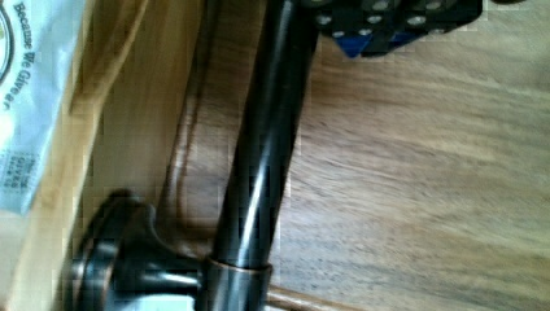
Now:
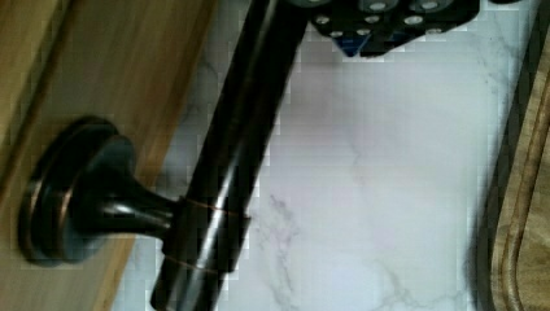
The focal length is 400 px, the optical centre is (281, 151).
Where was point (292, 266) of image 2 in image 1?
out of view
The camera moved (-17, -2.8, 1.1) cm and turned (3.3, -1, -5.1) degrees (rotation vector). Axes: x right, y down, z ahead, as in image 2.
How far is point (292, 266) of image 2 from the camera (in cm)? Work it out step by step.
Match in image 1: out of view, so can't triangulate
Depth ~ 21.5 cm
